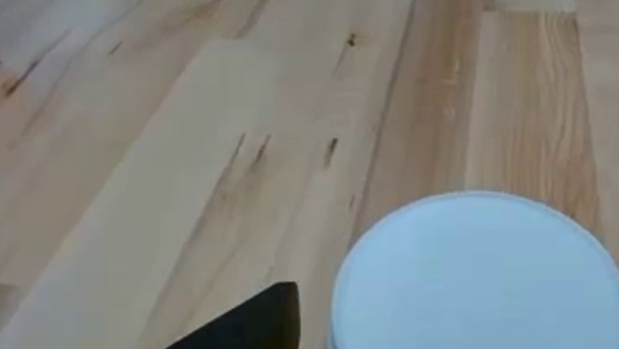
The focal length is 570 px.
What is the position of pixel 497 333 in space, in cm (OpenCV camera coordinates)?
(2.6, 2.2, 7.5)

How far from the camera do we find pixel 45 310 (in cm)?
18.2

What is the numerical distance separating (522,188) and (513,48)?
8.8 cm

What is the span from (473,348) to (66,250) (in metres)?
0.162

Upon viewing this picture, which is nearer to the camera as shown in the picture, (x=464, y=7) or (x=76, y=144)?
(x=76, y=144)

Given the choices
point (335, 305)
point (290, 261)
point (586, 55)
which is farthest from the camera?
point (586, 55)

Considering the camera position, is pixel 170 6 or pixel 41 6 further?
pixel 41 6

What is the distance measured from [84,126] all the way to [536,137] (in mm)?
183

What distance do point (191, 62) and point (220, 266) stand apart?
128 millimetres

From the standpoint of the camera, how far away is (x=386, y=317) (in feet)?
0.263

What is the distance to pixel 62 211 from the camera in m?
0.215

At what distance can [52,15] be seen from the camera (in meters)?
0.342

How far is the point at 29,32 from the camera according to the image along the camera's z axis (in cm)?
32.9

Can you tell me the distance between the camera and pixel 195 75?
0.270 metres

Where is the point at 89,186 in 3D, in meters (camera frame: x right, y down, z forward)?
(-0.079, 0.005, 0.223)

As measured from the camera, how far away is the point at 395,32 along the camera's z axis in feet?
0.885

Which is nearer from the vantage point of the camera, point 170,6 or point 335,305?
point 335,305

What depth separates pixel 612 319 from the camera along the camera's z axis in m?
0.073

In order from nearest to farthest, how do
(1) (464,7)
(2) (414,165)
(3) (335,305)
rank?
(3) (335,305) < (2) (414,165) < (1) (464,7)

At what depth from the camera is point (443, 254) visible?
8.7cm

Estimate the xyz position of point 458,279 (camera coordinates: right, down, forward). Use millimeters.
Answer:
(22, 16, 83)

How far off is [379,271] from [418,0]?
0.232 m

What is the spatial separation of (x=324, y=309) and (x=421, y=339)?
0.291ft
